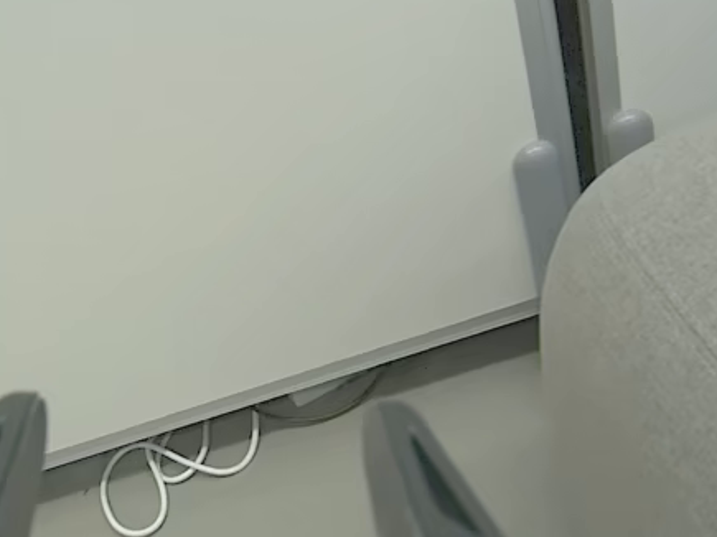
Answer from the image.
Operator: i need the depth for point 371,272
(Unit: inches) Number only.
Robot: 31.4
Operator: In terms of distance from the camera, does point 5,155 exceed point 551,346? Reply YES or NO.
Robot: YES
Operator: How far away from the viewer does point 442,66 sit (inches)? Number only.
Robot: 28.1
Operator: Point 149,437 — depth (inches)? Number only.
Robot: 33.3
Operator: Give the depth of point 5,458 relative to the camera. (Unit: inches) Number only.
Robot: 3.3
